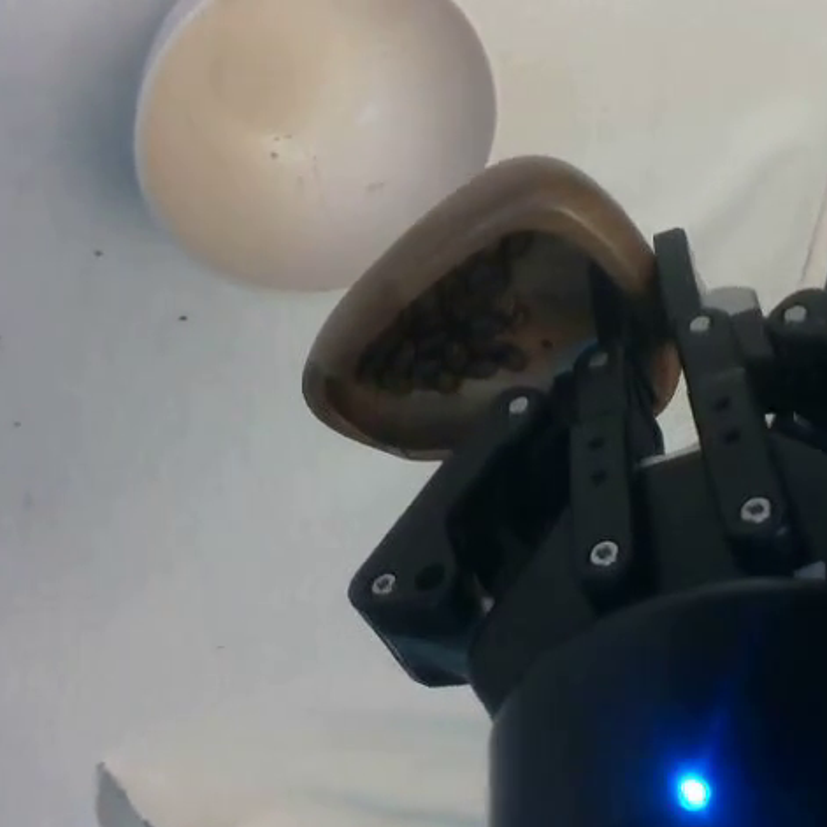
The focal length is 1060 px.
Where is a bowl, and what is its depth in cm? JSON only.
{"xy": [304, 127], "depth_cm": 38.9}
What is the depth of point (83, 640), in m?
0.538
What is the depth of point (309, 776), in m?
0.719
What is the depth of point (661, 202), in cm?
49.1
